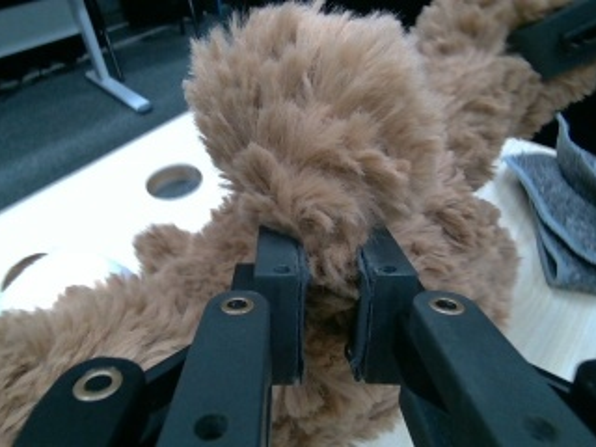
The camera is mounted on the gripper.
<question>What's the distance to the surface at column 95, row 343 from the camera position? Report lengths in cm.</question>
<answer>9.1 centimetres or so.</answer>
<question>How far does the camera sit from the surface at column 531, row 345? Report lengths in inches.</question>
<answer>About 9.6 inches from the camera.</answer>
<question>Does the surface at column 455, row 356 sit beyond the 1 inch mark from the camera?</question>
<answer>Yes</answer>
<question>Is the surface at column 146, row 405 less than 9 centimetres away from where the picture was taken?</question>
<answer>Yes</answer>
